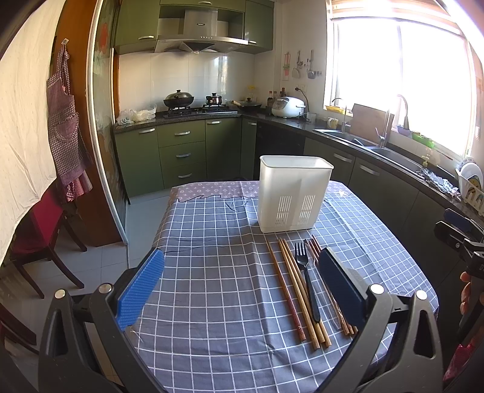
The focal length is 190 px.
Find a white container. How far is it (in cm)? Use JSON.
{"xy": [293, 184], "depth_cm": 34.9}
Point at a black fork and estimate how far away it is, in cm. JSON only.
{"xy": [301, 257], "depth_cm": 35.4}
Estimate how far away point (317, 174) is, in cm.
34.2
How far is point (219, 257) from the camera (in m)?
0.357
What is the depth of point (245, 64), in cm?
202.5
